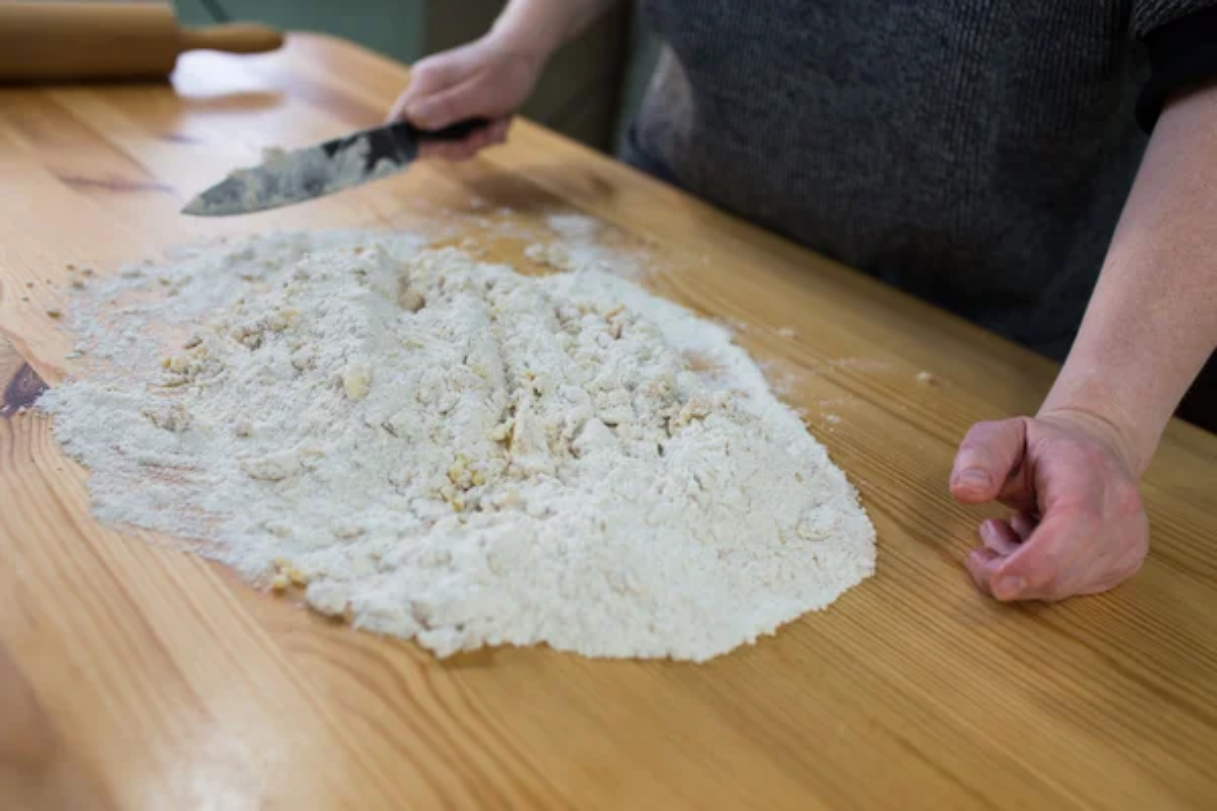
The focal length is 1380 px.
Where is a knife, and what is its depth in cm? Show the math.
Position in the image: (321, 167)
Edges: (183, 211), (487, 122)
Apparent size = sqrt((487 - 183)^2 + (211 - 122)^2) = 317 px
Real size: about 24.3 cm
Distance from the camera = focal length * real size / apparent size = 1380 * 24.3 / 317 = 105.8 cm
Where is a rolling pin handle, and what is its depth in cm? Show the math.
Position in the image: (232, 39)
Edges: (179, 39), (282, 37)
Apparent size = sqrt((282 - 179)^2 + (39 - 37)^2) = 103 px
Real size: about 9.8 cm
Distance from the camera = focal length * real size / apparent size = 1380 * 9.8 / 103 = 131.3 cm
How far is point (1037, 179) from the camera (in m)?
1.057
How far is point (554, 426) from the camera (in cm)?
82.0
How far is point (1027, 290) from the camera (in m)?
1.108
